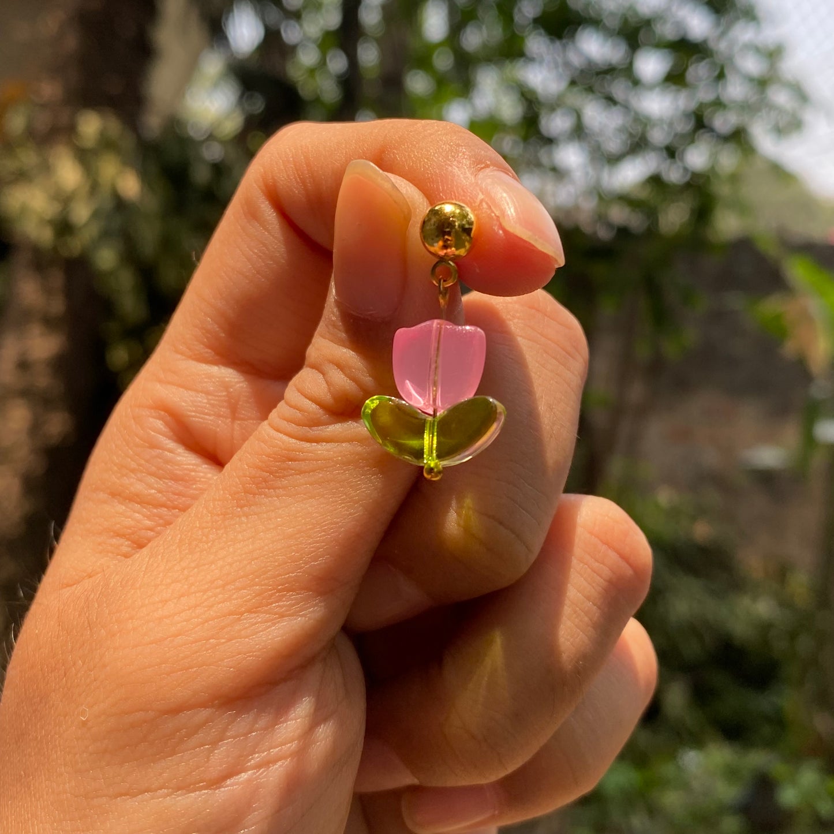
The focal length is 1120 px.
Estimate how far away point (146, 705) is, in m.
0.113
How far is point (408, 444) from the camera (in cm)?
11.3
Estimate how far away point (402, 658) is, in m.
0.145
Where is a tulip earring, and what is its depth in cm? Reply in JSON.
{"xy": [437, 370], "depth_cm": 11.5}
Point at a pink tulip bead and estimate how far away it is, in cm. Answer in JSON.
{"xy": [438, 363], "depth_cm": 11.5}
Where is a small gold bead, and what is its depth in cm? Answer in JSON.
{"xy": [448, 230], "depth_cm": 11.2}
